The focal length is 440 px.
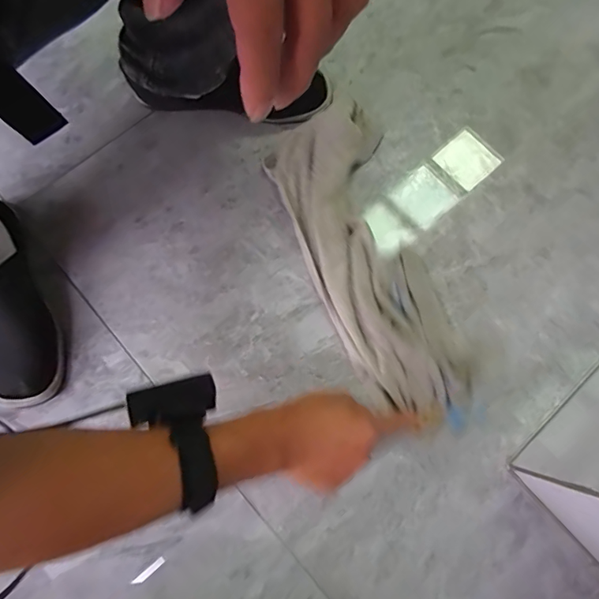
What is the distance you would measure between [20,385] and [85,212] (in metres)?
0.22

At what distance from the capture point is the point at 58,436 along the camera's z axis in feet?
1.10

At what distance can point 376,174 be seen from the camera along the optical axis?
0.56 metres

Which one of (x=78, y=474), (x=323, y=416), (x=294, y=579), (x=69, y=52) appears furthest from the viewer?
(x=69, y=52)

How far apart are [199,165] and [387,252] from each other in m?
0.28

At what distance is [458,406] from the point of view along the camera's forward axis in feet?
1.55

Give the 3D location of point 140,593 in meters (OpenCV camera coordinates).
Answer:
(-0.161, 0.302, 0.479)

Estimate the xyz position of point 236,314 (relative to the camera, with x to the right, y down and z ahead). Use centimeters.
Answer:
(-7.2, 1.7, 53.8)

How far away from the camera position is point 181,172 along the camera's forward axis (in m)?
0.59

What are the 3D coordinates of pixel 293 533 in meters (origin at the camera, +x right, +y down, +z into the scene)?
(-0.004, 0.247, 0.472)

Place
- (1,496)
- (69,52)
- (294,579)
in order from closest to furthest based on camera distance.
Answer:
(1,496)
(294,579)
(69,52)

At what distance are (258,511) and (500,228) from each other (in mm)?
437

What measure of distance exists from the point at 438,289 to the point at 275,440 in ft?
0.86

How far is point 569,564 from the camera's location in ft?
1.43

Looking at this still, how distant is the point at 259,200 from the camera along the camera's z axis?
1.876ft

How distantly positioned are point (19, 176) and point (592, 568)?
2.676ft

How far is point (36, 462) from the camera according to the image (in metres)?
0.32

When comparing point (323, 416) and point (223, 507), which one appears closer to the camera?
point (323, 416)

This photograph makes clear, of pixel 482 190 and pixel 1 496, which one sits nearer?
pixel 1 496

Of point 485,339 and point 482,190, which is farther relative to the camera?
point 482,190

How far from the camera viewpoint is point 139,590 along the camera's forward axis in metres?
0.48

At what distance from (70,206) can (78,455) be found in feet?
1.22

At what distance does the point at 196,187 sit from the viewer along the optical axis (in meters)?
0.59
